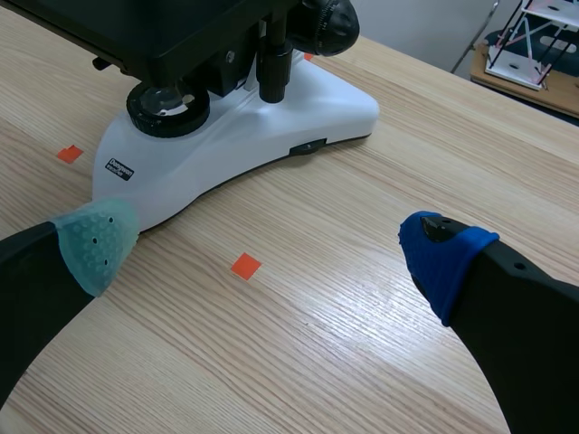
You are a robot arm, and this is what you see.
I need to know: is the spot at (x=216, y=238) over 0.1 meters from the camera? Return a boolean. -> True
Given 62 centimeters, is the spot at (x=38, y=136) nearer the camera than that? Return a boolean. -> True
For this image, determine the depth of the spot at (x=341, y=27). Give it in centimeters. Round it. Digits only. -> 26
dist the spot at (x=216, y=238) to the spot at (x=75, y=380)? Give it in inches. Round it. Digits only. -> 6
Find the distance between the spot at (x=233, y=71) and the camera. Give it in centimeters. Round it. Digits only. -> 29
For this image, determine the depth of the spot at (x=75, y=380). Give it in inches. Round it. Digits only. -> 10
